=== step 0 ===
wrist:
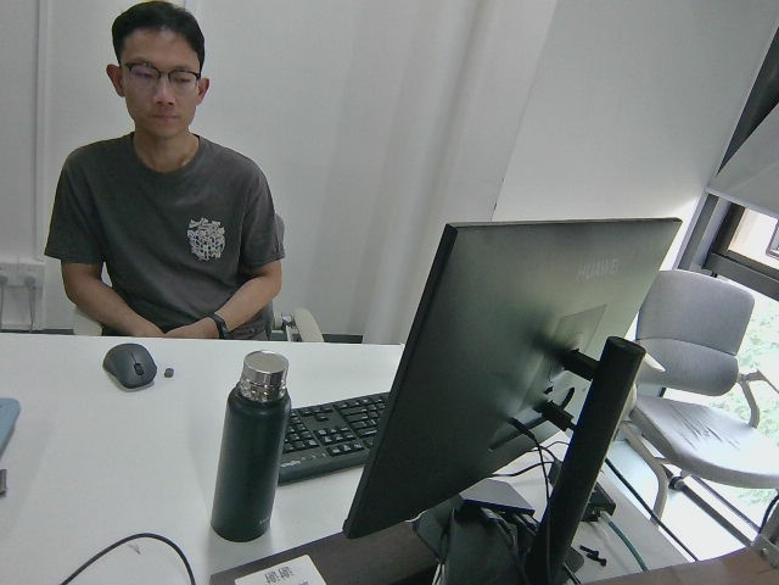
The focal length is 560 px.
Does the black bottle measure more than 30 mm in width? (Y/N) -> Y
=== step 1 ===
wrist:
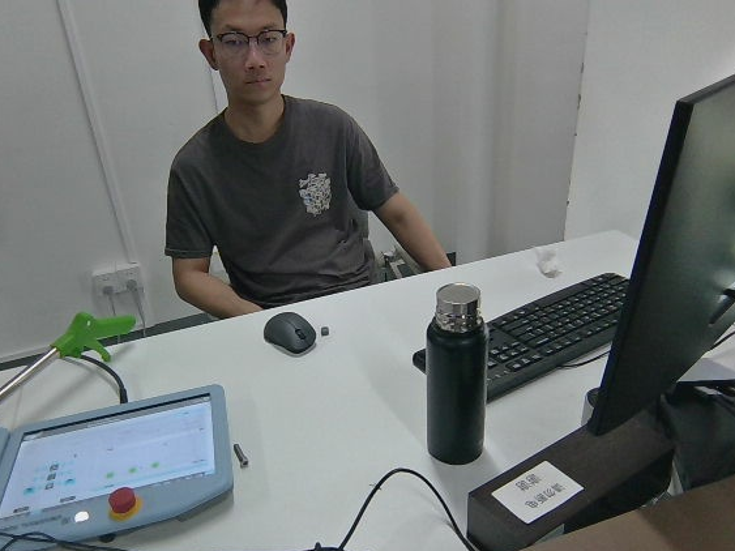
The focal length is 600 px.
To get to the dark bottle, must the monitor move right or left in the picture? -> left
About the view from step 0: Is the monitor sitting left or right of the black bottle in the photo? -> right
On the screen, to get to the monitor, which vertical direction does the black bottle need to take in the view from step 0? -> up
